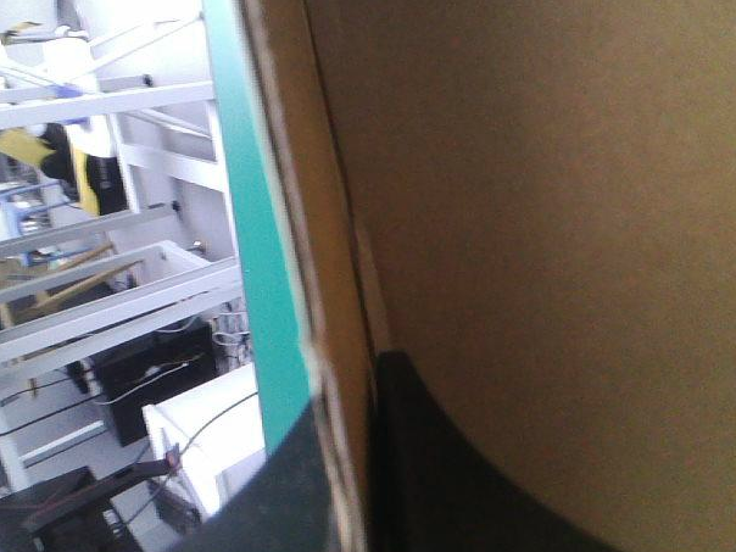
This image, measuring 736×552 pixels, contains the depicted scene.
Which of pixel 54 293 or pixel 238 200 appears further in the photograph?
pixel 54 293

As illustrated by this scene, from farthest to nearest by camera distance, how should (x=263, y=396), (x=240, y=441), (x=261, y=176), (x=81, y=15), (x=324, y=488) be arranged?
(x=81, y=15), (x=240, y=441), (x=263, y=396), (x=261, y=176), (x=324, y=488)

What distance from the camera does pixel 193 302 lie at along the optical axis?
86.00 inches

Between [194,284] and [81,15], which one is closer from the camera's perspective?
[194,284]

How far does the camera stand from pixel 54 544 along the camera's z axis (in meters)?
1.633

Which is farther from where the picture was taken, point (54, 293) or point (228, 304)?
point (54, 293)

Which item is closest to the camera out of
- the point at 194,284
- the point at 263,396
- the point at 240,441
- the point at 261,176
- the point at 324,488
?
the point at 324,488

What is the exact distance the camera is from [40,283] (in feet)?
9.731

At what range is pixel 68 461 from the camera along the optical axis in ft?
9.217

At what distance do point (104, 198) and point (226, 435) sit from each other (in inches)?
74.76

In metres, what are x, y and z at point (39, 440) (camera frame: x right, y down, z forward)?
(-1.547, 0.773, 2.910)

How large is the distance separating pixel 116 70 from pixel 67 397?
141.3 cm

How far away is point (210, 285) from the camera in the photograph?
203.0 cm

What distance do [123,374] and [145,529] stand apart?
1.878ft

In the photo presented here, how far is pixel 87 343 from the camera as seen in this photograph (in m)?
2.062

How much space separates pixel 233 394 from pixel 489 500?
1.926 m

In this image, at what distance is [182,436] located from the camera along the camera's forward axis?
172.3cm

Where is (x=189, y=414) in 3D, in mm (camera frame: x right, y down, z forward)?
(-533, 414, 1833)

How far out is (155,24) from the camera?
227.8 cm

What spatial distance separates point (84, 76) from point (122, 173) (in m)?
0.874

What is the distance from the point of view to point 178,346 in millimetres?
2290

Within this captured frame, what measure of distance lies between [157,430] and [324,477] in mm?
1941

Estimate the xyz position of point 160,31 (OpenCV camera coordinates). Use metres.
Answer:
(-0.778, -0.920, 2.219)
